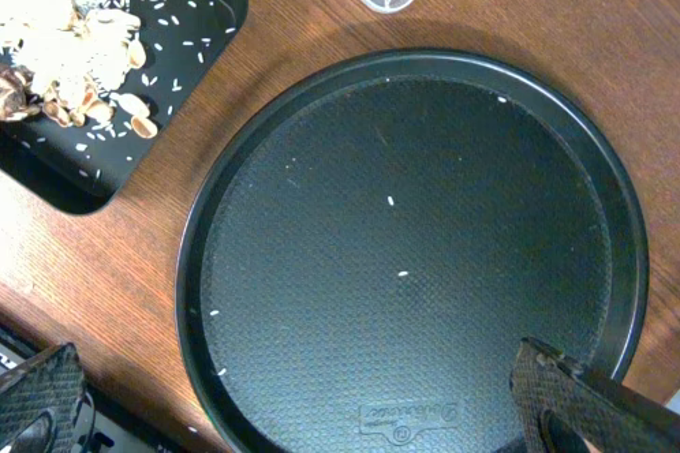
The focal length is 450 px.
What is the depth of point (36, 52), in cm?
30.3
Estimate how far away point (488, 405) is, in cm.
36.7
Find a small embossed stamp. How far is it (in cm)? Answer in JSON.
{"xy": [410, 412], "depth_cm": 36.1}
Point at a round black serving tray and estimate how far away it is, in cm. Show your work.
Location: (314, 167)
Endpoints: (182, 251), (645, 251)
Size in pixels = 645 - 182 = 463 px
Physical size ≈ 35.9 cm
Depth = focal length * physical size / size in pixels = 450 * 35.9 / 463 = 34.9 cm
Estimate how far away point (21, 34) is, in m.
0.300
